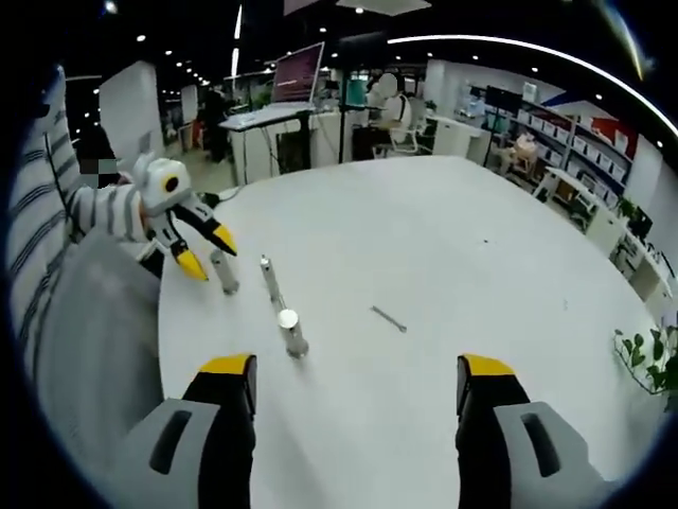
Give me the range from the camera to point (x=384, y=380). 0.210 m
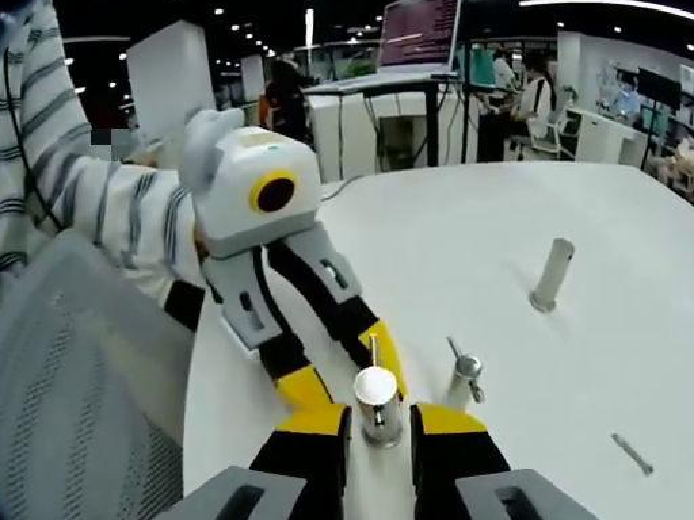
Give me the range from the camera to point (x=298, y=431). 0.084 m
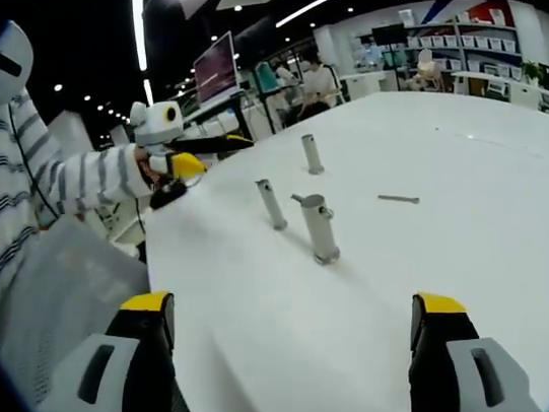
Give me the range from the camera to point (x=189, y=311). 0.192 m
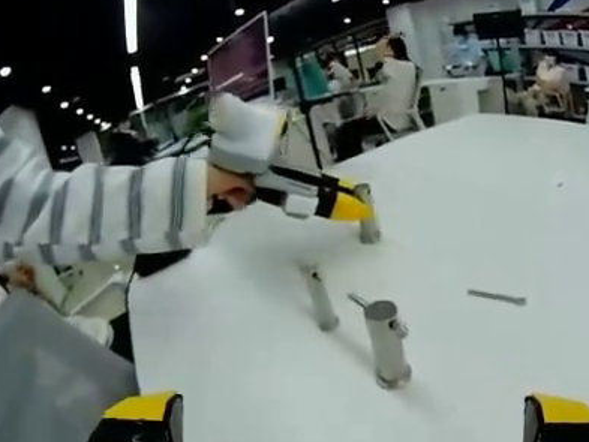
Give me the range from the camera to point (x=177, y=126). 4.984 m
